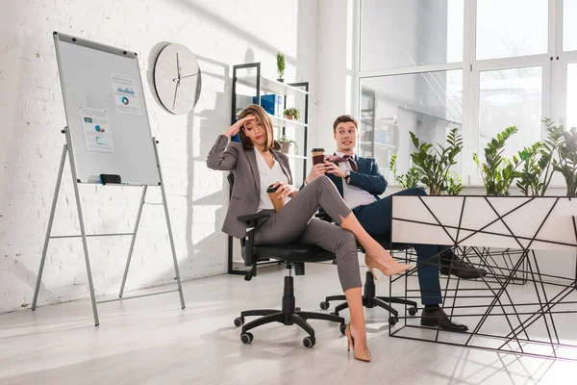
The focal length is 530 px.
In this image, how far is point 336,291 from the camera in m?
3.83

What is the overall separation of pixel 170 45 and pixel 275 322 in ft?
7.23

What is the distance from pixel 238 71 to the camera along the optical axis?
15.1 feet

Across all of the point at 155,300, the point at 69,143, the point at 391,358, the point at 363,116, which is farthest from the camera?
the point at 363,116

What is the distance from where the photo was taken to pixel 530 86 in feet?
16.4

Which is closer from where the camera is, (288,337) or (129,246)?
(288,337)

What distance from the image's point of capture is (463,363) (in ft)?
6.85

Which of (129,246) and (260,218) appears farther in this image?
(129,246)

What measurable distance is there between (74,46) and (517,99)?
4.00 m

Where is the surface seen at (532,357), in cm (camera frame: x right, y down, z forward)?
(100, 68, 217)

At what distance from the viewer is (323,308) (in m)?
3.11

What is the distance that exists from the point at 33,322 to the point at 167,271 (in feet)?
4.33

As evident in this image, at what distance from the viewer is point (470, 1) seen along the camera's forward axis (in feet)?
17.2

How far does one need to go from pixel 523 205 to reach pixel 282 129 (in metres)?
3.27

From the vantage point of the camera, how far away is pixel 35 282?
2973mm

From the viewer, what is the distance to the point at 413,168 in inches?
189

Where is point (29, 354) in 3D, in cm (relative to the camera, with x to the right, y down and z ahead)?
(-104, 65, 213)

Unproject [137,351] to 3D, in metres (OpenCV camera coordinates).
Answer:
(-0.62, 0.66, 2.19)

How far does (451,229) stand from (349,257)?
0.45 meters

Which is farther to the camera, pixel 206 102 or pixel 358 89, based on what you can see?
pixel 358 89

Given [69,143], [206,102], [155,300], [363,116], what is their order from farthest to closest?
[363,116], [206,102], [155,300], [69,143]

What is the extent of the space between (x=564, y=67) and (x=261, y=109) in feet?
11.6

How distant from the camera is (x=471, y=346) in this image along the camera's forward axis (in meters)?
2.33
